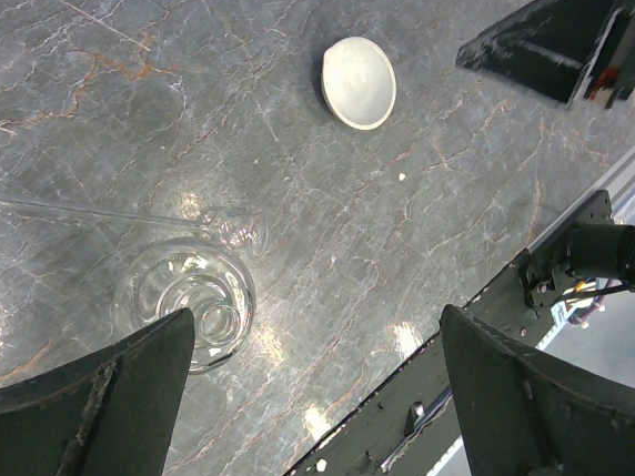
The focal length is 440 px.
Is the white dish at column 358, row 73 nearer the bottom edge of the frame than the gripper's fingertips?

No.

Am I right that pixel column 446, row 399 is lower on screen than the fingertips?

Yes.

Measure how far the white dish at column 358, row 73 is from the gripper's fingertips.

23.8 centimeters.

